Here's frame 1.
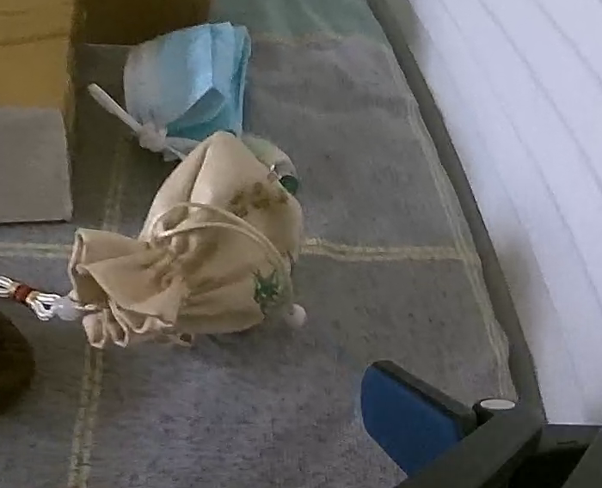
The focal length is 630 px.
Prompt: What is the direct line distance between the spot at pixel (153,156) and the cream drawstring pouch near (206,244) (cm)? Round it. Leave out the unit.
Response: 11

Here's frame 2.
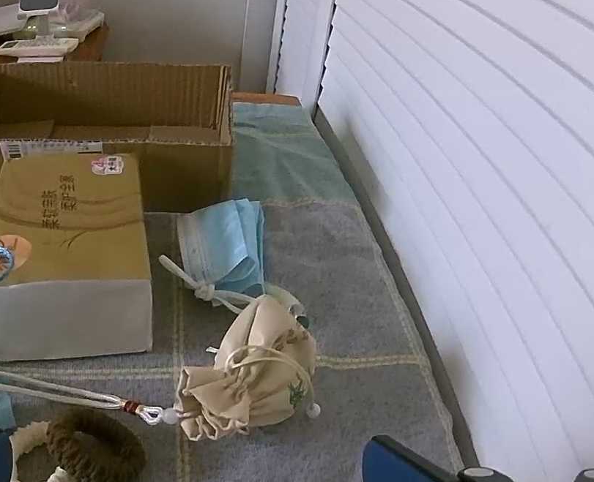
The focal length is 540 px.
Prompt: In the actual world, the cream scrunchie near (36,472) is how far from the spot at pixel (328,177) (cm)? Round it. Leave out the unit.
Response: 34

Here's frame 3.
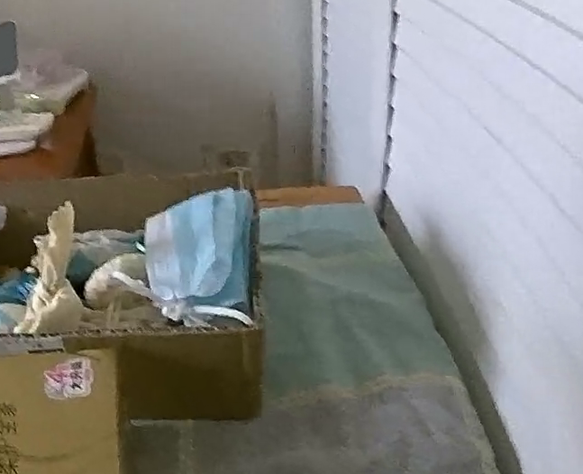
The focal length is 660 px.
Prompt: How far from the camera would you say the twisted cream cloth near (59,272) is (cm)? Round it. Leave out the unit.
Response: 31

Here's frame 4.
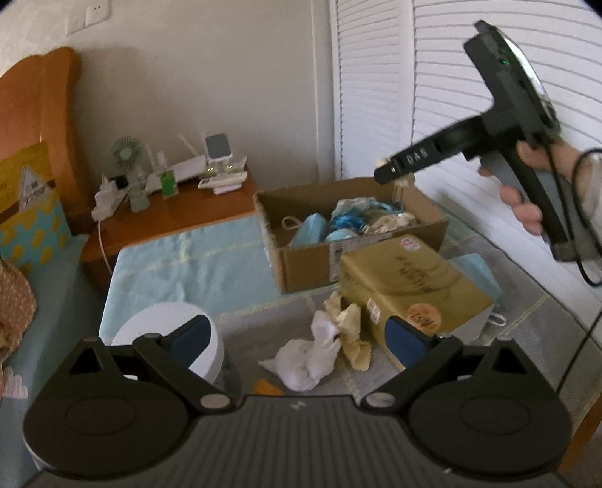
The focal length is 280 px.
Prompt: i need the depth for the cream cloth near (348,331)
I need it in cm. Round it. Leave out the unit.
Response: 24

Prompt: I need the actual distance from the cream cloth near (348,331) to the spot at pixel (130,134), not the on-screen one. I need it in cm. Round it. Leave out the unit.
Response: 91

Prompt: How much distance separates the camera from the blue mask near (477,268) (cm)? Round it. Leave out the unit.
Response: 28

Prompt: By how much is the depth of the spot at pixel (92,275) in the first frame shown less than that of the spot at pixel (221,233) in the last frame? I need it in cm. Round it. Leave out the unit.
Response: 27

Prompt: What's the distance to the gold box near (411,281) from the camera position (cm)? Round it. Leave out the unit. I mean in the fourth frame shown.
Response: 24

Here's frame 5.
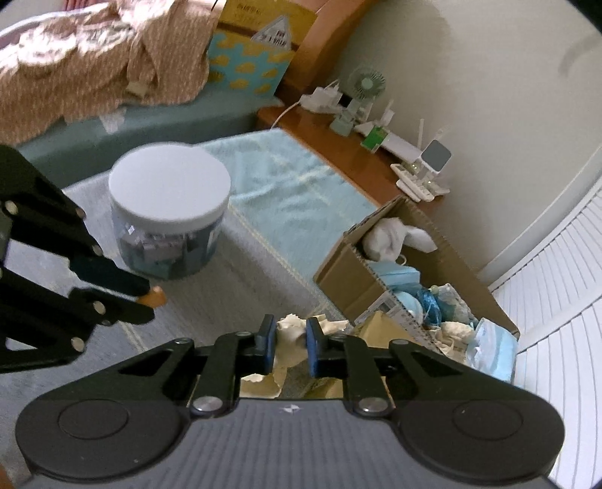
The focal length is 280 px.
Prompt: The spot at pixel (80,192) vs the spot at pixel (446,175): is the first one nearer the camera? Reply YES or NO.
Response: YES

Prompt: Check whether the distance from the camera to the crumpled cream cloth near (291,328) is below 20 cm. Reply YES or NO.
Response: YES

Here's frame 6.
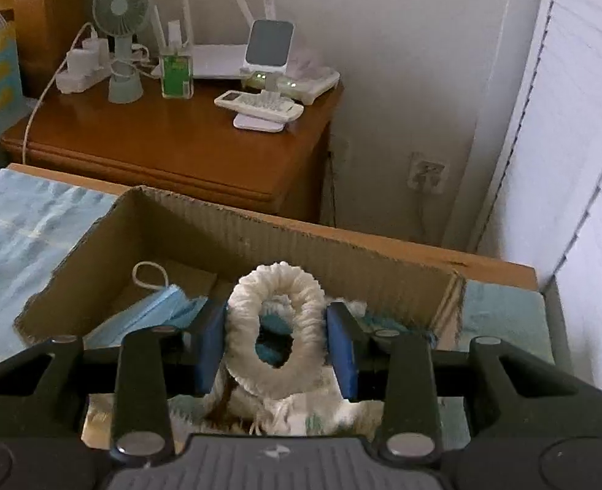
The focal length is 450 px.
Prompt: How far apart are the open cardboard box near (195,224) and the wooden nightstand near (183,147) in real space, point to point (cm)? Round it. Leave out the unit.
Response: 33

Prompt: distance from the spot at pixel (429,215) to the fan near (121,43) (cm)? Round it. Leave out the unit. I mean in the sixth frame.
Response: 71

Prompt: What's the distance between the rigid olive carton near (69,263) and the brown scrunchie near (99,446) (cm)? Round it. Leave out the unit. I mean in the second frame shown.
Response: 9

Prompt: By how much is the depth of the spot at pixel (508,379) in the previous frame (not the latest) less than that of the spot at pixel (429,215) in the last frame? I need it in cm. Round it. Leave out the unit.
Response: 79

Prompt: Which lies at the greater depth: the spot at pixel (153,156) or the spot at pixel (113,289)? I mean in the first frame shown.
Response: spot at pixel (153,156)

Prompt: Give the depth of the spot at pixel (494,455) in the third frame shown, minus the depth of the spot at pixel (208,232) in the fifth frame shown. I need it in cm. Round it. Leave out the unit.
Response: 13

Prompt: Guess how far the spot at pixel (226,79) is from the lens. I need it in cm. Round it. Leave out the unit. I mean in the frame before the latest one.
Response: 67

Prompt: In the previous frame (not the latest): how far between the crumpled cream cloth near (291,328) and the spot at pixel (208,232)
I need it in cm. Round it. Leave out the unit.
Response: 11

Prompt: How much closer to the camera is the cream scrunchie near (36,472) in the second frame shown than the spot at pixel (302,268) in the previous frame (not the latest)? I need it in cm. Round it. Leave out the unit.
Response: 6

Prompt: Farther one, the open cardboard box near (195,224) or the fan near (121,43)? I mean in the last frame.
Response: fan

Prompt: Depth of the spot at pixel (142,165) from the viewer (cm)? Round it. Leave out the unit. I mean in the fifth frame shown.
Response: 19

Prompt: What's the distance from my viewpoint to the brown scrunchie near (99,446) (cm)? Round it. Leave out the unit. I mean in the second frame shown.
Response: 23

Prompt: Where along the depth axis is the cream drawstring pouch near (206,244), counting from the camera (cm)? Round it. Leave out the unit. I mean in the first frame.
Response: 18

